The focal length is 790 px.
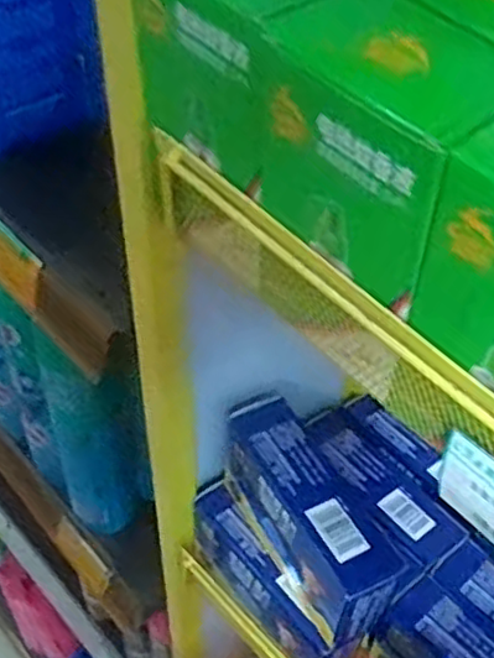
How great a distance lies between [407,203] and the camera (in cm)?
21.5

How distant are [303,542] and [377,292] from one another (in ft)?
0.75

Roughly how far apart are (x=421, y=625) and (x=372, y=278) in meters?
0.28

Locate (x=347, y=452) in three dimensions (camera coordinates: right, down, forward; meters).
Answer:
(0.069, 0.085, 0.535)

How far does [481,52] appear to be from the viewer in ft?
0.73

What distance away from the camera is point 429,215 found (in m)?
0.21

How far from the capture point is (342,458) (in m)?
0.53

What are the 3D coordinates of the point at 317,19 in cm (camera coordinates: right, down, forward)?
(2.0, -8.4, 23.3)

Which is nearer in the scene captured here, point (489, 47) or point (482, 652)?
point (489, 47)

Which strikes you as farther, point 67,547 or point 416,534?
point 67,547

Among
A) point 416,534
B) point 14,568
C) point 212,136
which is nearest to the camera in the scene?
point 212,136

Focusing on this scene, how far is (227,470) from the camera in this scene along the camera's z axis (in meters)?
0.51

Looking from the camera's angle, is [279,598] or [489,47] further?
[279,598]

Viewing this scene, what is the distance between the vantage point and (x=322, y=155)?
0.761ft

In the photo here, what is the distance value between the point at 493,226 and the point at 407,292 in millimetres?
42

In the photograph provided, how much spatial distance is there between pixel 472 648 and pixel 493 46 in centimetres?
34.9

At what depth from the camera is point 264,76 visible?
239 millimetres

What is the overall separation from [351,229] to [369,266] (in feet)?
0.04

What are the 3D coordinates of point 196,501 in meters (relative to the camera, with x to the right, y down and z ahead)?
(-0.034, 0.115, 0.520)

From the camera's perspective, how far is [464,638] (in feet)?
1.46

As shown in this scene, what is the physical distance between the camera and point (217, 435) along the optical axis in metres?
0.50

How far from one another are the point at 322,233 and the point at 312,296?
0.099 feet

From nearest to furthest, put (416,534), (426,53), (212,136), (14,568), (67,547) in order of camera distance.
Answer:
(426,53)
(212,136)
(416,534)
(67,547)
(14,568)
